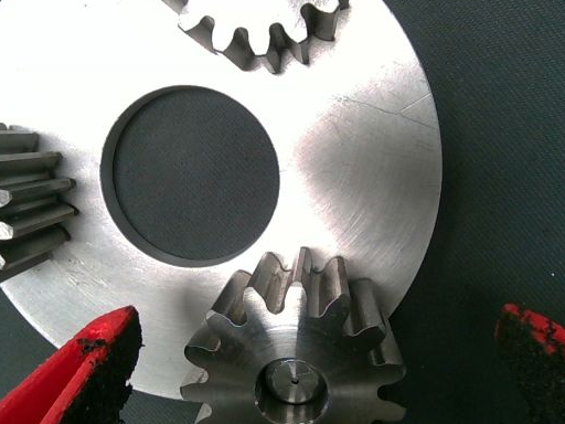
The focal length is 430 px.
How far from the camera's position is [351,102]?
0.111 meters

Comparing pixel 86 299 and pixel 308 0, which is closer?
pixel 308 0

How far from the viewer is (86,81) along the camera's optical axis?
11.5 centimetres

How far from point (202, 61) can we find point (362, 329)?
7.9 cm

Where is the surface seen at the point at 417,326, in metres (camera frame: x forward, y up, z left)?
(0.127, -0.034, -0.041)

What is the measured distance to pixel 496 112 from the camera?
11.6 centimetres

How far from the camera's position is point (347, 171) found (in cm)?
11.5

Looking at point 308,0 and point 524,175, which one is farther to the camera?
point 524,175

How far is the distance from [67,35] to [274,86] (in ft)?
0.188

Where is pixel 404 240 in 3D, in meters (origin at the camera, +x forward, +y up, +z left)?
(0.117, -0.008, -0.034)

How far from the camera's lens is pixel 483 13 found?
0.113m

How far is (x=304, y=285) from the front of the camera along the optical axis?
9.5cm

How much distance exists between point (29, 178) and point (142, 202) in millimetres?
30

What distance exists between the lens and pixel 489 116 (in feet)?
0.383

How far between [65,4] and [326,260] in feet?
0.322

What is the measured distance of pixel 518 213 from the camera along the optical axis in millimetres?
120
